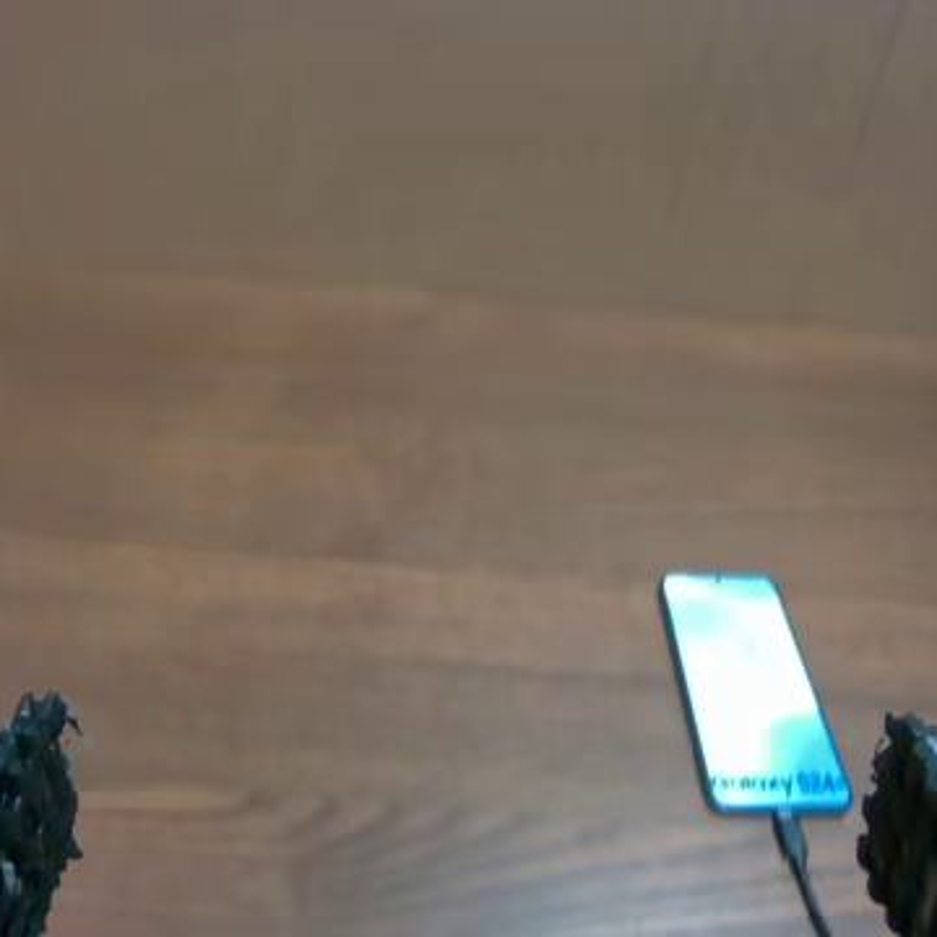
Prompt: How far must you still advance to be level with the phone (cm)?
Response: The phone is 27.1 cm ahead.

Prompt: which way to nudge the arm for the phone, left or right
Response: Looks like right.

